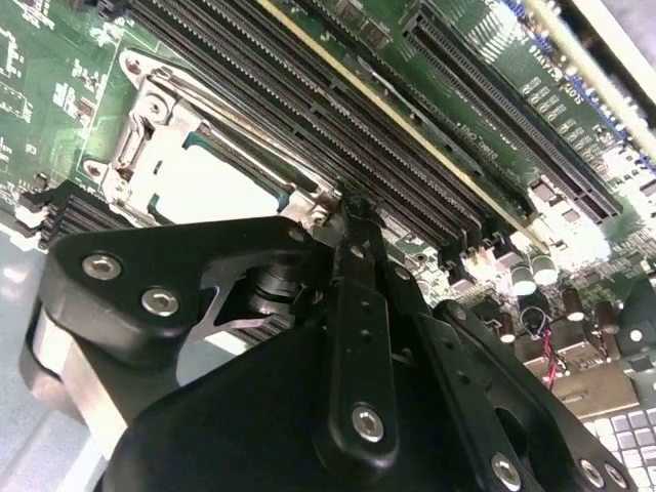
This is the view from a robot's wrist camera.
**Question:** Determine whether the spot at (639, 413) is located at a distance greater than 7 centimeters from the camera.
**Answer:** Yes

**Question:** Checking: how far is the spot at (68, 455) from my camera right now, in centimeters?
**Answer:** About 16.7 centimeters

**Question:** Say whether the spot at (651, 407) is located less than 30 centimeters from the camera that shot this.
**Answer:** Yes

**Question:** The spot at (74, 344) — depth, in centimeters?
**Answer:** About 6.7 centimeters

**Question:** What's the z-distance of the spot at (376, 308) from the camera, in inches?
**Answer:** About 3.6 inches

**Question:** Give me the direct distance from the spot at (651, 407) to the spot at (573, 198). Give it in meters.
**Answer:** About 0.087 meters

